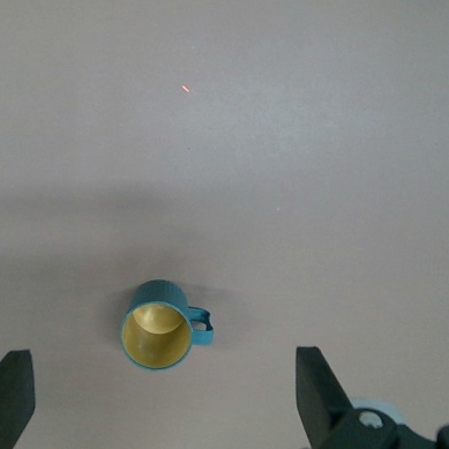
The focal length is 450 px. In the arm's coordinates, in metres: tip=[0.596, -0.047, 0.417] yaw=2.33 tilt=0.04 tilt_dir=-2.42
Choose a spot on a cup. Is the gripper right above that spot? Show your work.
Cup: at (159, 335)
Going straight down, the gripper lands at: (182, 215)
Offset right in the picture: about -0.032 m
Offset up in the picture: about -0.157 m
Picture right, in the arm's axes = (cos(yaw), sin(yaw)) = (cos(2.33), sin(2.33)) = (-0.688, 0.725)
Picture up, in the arm's axes = (-sin(yaw), cos(yaw)) = (-0.725, -0.688)
Move = offset right * picture right + offset up * picture up = -0.032 * (-0.688, 0.725) + (-0.157) * (-0.725, -0.688) = (0.136, 0.085) m
Goal = tip + move = (0.596, -0.047) + (0.136, 0.085) = (0.732, 0.038) m
Distance to move = sqrt(0.136^2 + 0.085^2) = 0.160 m
Lined up (within 0.02 m)? 0.160 >= 0.02, so no
